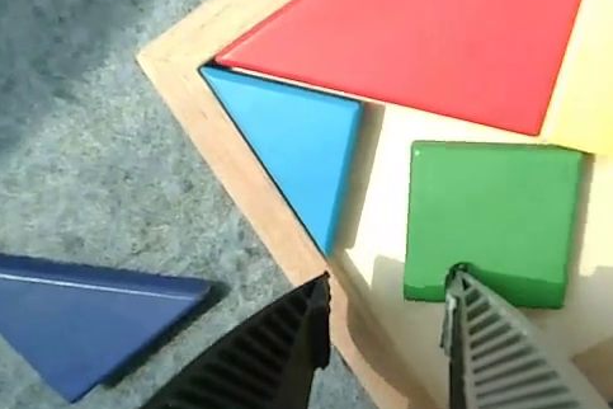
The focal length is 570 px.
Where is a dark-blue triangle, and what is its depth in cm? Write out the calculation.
Location: (74, 310)
Edge pixels: (74, 402), (92, 266)
Apparent size = √((92 − 74)² + (402 − 266)²) = 137 px
True size ≈ 3.4 cm
Depth = focal length × true size ÷ apparent size = 570 × 3.4 ÷ 137 = 14.1 cm
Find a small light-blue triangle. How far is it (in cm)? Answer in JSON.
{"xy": [295, 146], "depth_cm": 12.1}
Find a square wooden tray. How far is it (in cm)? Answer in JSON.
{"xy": [218, 153], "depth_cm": 12.3}
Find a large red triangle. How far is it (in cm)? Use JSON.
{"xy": [466, 1], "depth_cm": 11.0}
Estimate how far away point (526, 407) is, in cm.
8.6
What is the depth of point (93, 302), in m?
0.135
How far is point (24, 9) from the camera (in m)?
0.128
